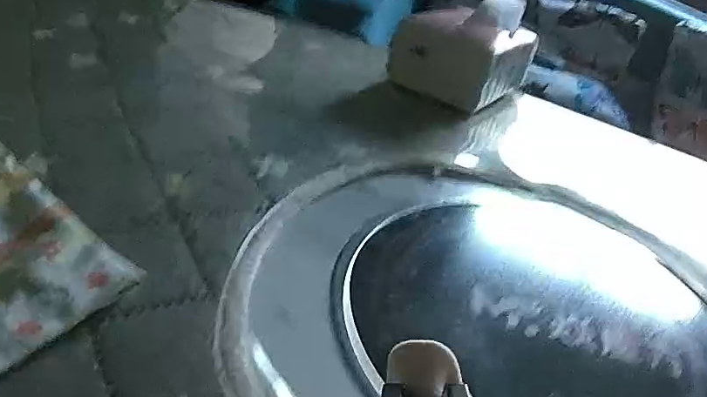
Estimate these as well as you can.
Question: Ignoring the half of the frame that the tissue box seen at (465, 64) is in, which half remains to look at, left or right?
Answer: left

Question: Stitching this image onto the left end of a panorama, would the tissue box seen at (465, 64) sit nearer the stitch line than the far edge?
Answer: yes

